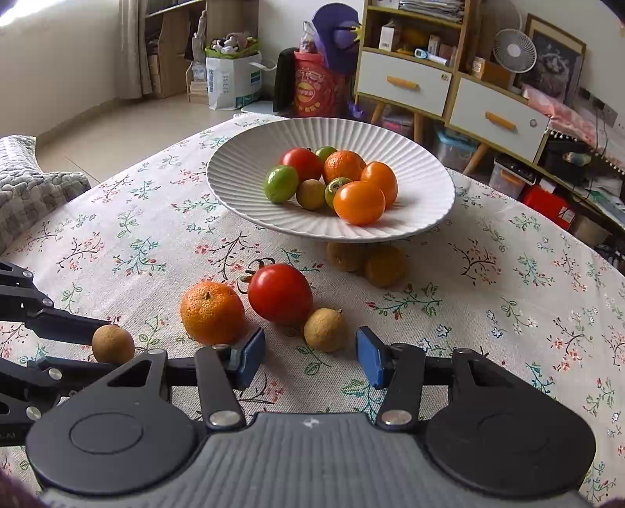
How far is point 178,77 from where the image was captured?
1610 millimetres

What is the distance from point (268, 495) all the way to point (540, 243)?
1.111 ft

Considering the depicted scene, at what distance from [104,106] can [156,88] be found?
443mm

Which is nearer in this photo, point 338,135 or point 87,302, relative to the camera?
point 87,302

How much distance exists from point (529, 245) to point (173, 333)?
0.330 meters

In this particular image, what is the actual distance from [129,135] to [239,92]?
0.622m

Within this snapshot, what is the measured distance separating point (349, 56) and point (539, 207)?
98.7 cm

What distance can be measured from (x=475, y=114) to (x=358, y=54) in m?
0.539

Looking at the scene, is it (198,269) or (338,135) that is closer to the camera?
(198,269)

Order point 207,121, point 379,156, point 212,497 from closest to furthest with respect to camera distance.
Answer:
1. point 212,497
2. point 379,156
3. point 207,121

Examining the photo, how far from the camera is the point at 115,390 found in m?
0.055

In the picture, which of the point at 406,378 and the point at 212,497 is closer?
the point at 212,497

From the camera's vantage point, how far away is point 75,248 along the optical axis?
20.4 centimetres

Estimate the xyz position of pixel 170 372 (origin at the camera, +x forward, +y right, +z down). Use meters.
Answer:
(0.082, -0.045, 0.035)

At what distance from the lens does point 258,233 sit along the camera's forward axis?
226 mm

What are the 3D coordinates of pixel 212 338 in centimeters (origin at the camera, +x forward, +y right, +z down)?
(14.5, -5.2, 3.9)

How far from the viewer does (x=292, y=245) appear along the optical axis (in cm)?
21.8

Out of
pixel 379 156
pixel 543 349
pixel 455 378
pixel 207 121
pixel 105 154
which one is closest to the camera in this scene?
pixel 455 378

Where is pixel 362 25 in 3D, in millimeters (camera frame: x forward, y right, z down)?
(816, 199, -919)

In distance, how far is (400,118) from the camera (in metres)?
1.046

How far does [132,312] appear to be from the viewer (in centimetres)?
16.8

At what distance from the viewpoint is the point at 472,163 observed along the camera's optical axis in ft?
3.167

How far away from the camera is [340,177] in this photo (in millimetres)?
214
